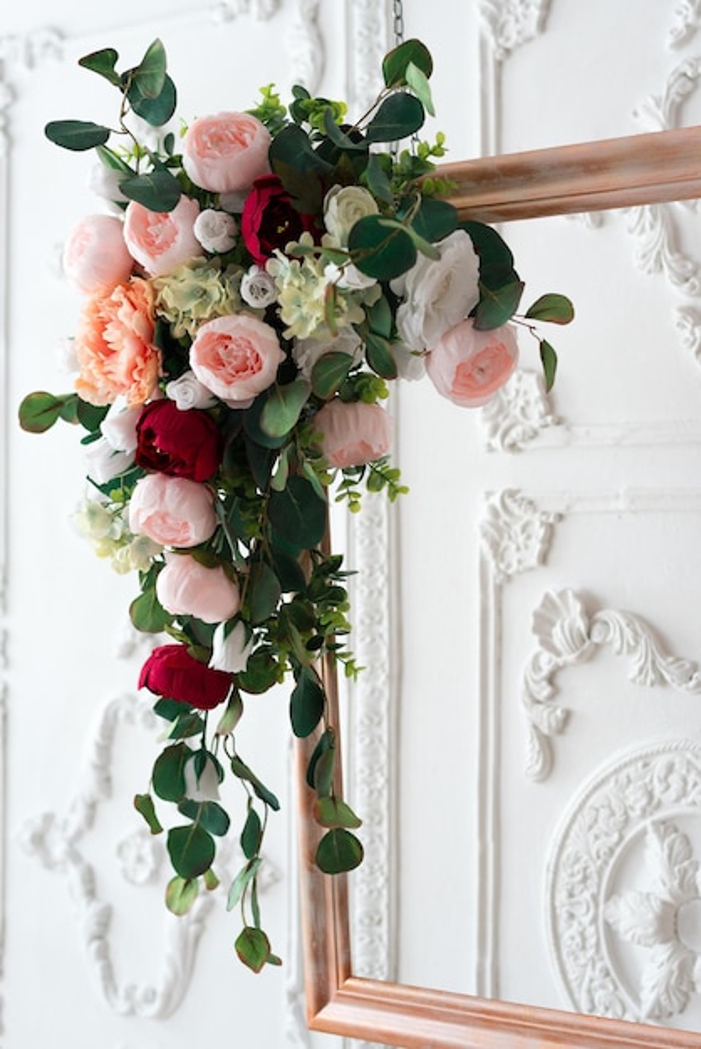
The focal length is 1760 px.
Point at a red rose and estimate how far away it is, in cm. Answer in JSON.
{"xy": [183, 677], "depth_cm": 145.1}
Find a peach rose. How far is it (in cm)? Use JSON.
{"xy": [118, 346], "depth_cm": 143.4}
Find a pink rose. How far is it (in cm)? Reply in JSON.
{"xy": [235, 357], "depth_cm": 139.1}
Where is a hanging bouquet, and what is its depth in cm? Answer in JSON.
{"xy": [262, 403], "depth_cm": 141.8}
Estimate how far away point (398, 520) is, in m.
1.815
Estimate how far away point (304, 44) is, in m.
1.887
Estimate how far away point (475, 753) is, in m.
1.765
